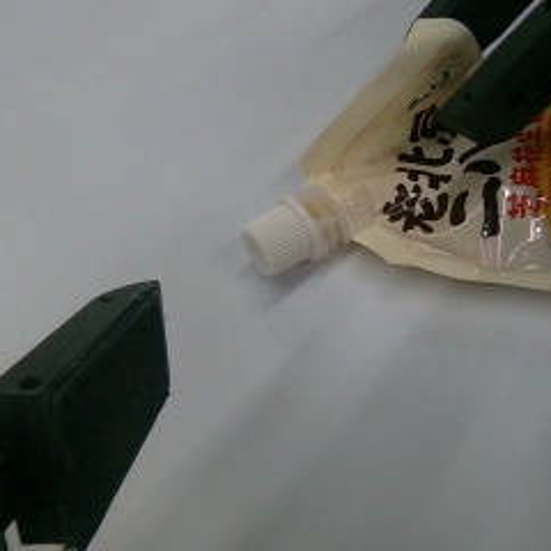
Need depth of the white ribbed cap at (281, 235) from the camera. 14.2 cm
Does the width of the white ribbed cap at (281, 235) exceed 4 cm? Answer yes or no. No
